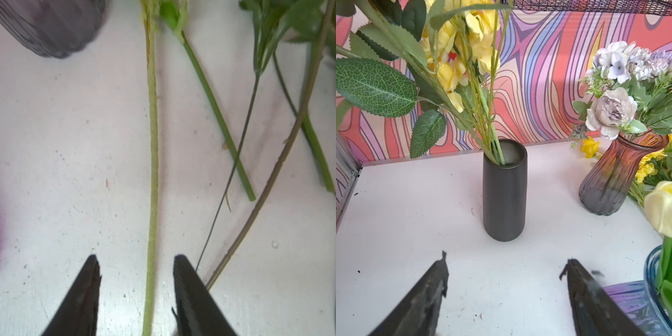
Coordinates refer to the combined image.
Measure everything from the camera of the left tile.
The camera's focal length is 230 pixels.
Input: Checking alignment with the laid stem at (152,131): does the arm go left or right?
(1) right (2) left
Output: 1
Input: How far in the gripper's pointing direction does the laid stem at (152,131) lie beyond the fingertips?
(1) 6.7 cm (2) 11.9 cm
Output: 2
